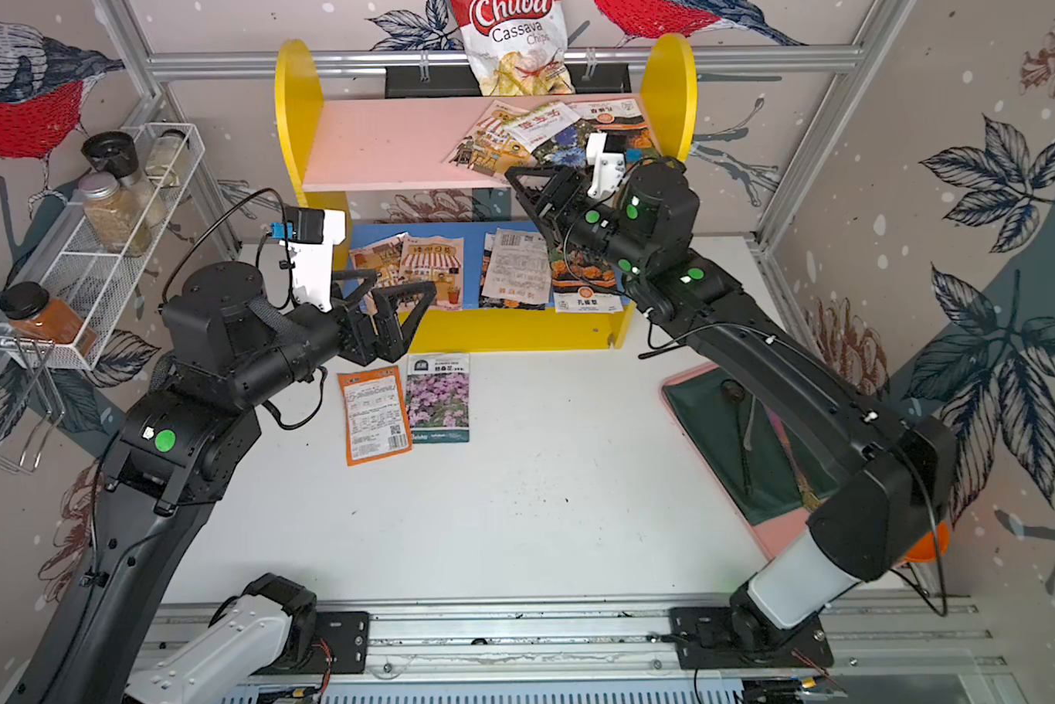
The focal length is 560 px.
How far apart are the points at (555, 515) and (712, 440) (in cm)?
28.9
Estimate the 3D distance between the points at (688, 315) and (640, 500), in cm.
44.8
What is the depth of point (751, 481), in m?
0.885
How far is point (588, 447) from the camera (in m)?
0.924
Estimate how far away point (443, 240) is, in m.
1.027
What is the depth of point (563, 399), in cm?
98.2
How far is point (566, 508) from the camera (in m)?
0.867
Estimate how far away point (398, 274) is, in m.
0.974
